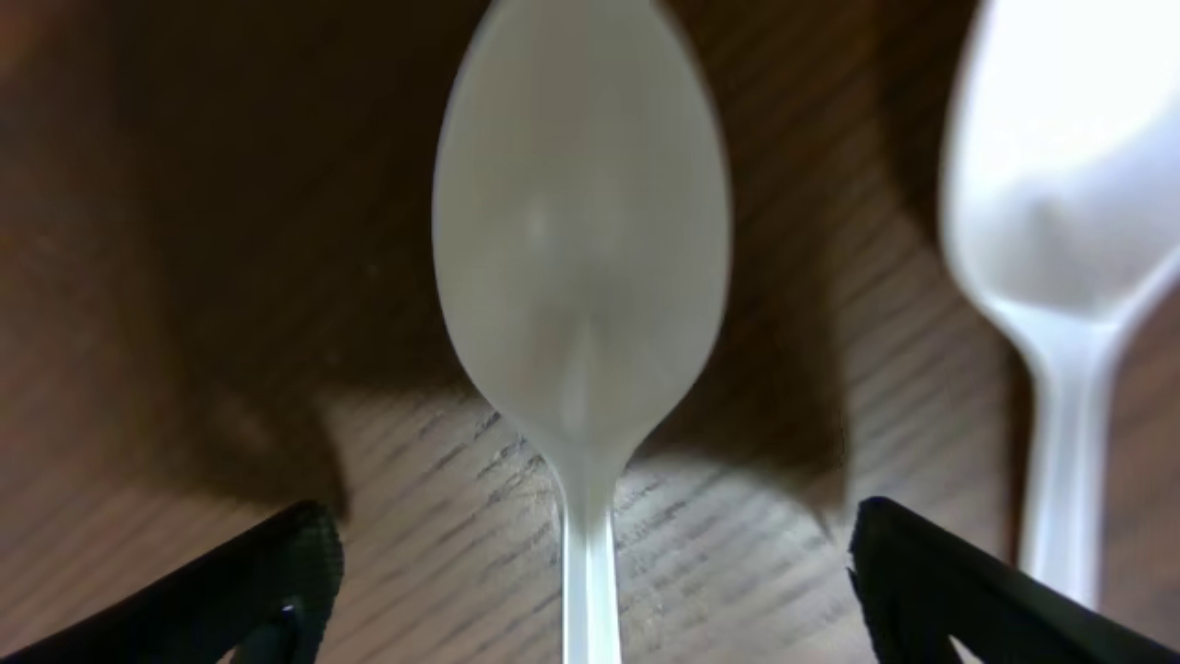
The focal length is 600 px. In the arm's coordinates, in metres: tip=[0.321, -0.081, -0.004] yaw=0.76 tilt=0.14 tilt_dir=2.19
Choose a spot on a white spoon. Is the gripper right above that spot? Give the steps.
White spoon: at (583, 185)
Going straight down, the gripper lands at: (582, 524)
Offset right in the image ~ 0.000 m
Offset up in the image ~ 0.057 m
Image right, in the arm's axes = (cos(yaw), sin(yaw)) = (cos(0.76), sin(0.76)) = (0.725, 0.689)
Image up, in the arm's axes = (-sin(yaw), cos(yaw)) = (-0.689, 0.725)
Move = offset right * image right + offset up * image up = 0.000 * (0.725, 0.689) + 0.057 * (-0.689, 0.725) = (-0.039, 0.041) m
New position = tip + move = (0.321, -0.081) + (-0.039, 0.041) = (0.282, -0.040) m
Distance to move = sqrt((-0.039)**2 + 0.041**2) = 0.057 m
Lined up (within 0.02 m)? 0.057 >= 0.02, so no
